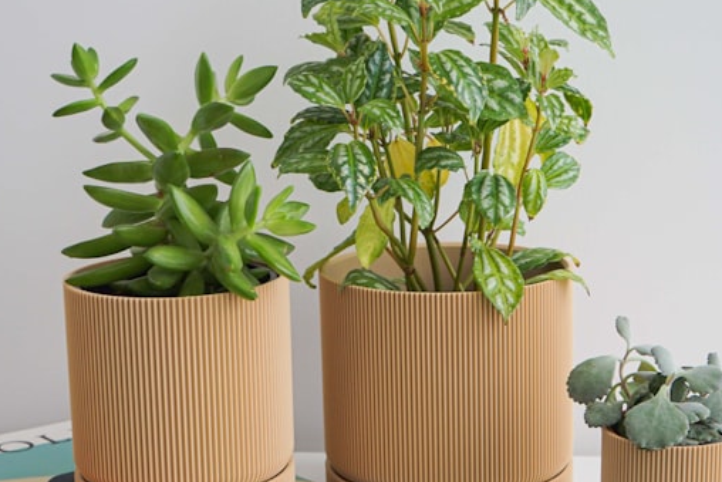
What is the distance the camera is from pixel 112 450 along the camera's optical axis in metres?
0.82

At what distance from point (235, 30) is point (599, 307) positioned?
0.41 metres

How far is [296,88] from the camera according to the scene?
83 centimetres

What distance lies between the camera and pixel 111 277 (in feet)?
2.74

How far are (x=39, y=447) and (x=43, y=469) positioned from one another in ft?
0.20

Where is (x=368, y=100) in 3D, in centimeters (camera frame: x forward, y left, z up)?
(87, -1, 10)

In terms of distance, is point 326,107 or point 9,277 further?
point 9,277

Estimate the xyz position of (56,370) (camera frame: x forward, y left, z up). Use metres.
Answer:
(1.15, 0.29, -0.12)

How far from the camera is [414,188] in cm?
83

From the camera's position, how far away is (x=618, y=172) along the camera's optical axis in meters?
1.05

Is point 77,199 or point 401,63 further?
point 77,199

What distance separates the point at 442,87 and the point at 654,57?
10.8 inches

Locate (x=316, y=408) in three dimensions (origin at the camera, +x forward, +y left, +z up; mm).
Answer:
(1123, 41, -157)

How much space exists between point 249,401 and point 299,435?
328mm

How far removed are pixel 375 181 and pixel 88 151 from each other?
36 cm

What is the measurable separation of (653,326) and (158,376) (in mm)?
486

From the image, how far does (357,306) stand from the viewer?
34.6 inches

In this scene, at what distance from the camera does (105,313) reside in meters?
0.80

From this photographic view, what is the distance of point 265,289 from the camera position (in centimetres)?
83

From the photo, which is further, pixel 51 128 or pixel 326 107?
pixel 51 128

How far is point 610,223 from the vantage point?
106 cm
